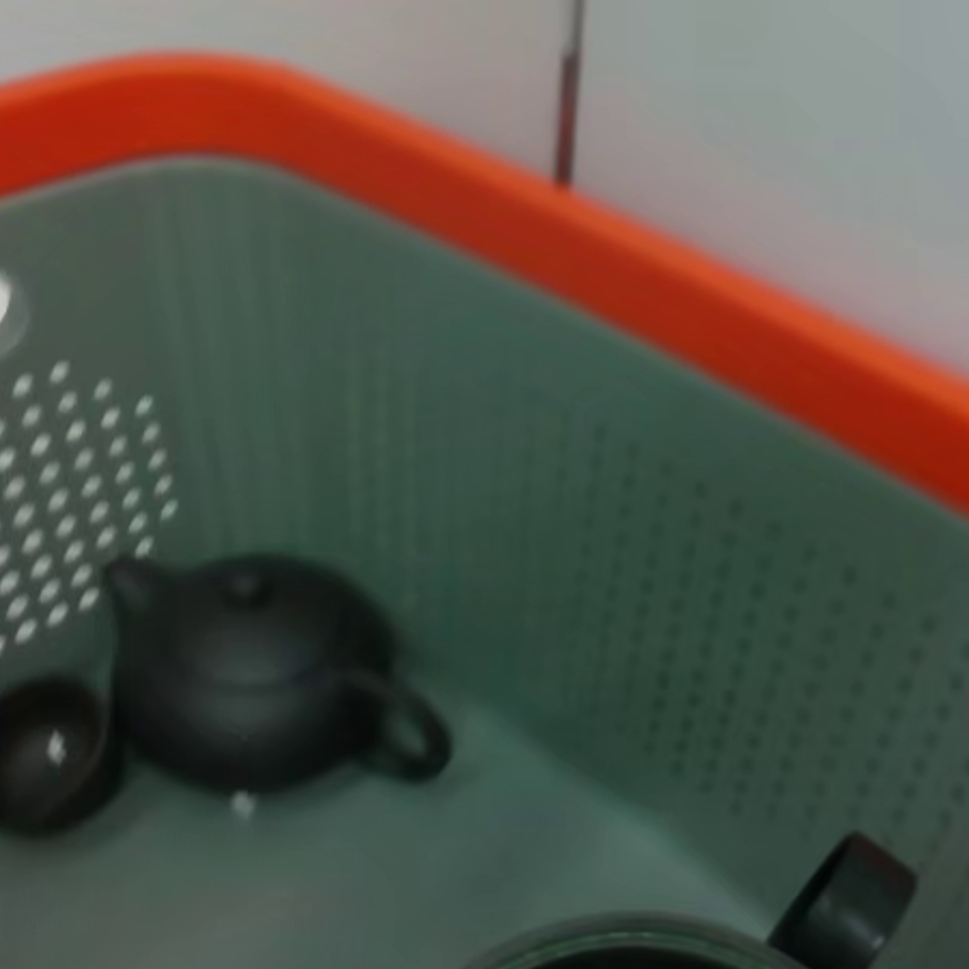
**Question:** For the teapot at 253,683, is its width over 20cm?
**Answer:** No

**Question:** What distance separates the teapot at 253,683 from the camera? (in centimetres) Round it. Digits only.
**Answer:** 37

